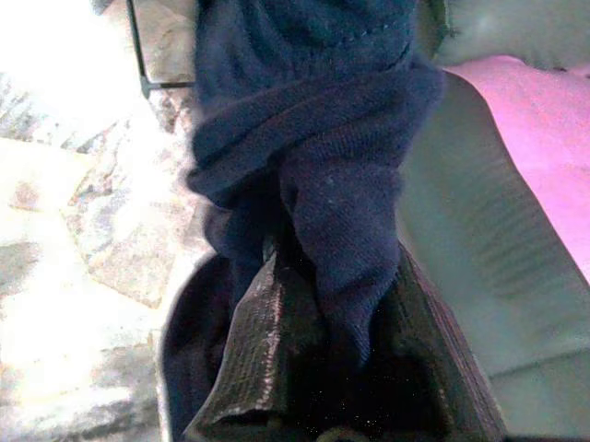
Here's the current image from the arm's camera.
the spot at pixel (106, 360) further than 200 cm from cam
No
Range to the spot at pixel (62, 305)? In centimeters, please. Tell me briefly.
Looking through the camera, the spot at pixel (62, 305) is about 78.7 cm away.
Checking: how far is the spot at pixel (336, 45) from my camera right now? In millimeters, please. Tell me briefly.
Measured from the camera, the spot at pixel (336, 45) is 78 mm away.
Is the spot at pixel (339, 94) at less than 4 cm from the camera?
No
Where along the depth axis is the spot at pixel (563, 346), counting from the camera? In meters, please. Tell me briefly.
From where the picture was taken, the spot at pixel (563, 346) is about 0.562 m away.
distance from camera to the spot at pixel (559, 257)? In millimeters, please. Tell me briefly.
From where the picture was taken, the spot at pixel (559, 257) is about 539 mm away.
